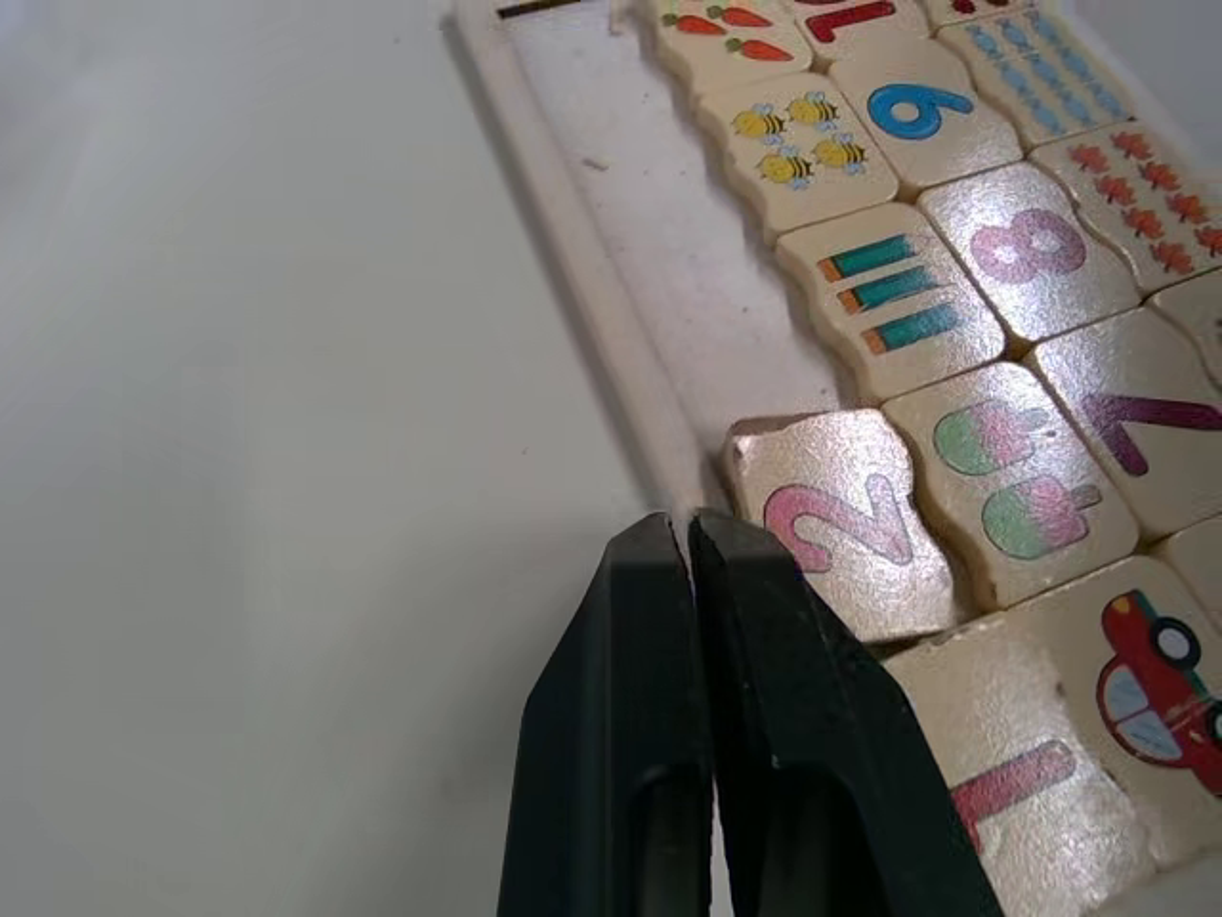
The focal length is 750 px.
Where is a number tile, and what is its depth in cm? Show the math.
Position in the image: (825, 478)
Endpoints: (798, 420), (886, 640)
Size in the image = √((886 − 798)² + (640 − 420)²) = 237 px
True size ≈ 3.5 cm
Distance = focal length × true size / size in the image = 750 × 3.5 / 237 = 11.1 cm
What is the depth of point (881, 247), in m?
0.133
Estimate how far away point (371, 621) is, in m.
0.107
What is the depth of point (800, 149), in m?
0.142
